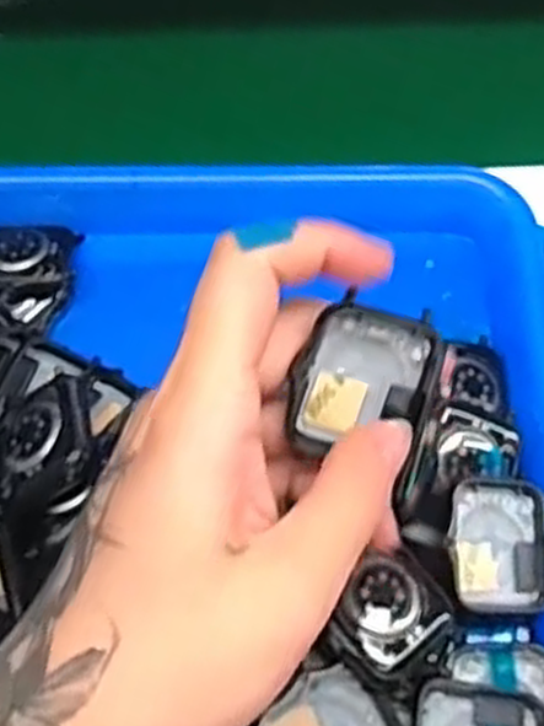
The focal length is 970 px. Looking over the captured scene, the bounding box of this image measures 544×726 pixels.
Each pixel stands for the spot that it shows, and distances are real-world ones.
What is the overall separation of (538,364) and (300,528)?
0.541ft

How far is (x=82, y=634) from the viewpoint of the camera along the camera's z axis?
229mm

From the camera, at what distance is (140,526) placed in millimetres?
230

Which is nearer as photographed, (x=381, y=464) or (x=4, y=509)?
(x=381, y=464)

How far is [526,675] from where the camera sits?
1.118ft

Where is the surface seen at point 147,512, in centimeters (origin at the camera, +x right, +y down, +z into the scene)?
(-2.7, 3.2, 23.0)

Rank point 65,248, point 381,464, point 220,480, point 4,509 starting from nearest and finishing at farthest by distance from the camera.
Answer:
point 220,480, point 381,464, point 4,509, point 65,248

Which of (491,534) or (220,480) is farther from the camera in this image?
(491,534)

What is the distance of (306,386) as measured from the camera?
27.1 cm

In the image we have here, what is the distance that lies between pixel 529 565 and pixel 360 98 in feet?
0.95

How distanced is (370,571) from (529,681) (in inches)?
2.55

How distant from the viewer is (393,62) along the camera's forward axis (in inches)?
20.57

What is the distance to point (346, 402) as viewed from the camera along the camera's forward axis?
0.28m

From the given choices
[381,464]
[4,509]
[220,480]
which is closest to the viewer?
[220,480]

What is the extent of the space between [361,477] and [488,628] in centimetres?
11.5

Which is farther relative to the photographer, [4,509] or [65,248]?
[65,248]

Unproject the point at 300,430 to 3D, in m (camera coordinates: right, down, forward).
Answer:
(0.008, 0.018, 0.278)

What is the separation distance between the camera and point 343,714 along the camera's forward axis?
333mm

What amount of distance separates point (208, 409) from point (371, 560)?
12.4 cm

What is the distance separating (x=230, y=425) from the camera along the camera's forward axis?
0.763 feet

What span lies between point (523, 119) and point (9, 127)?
277 millimetres

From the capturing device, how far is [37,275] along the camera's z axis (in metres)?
0.39

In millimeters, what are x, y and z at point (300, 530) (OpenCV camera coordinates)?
(7, 39, 245)
